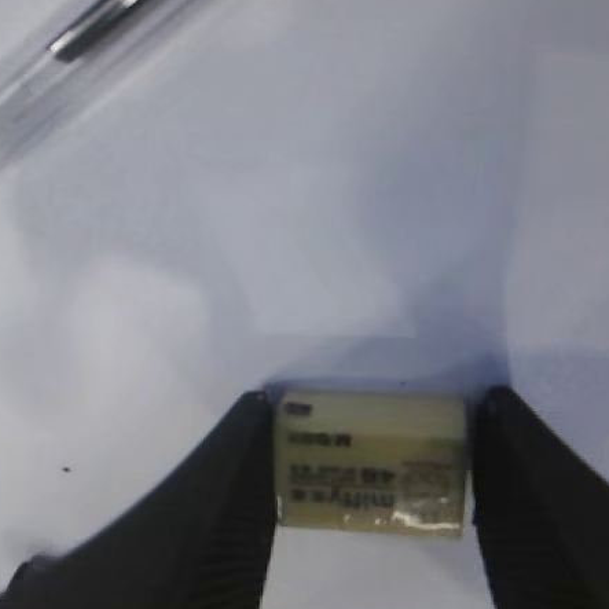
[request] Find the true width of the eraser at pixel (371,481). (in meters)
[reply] 0.031 meters
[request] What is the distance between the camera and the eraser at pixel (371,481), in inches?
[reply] 4.3 inches
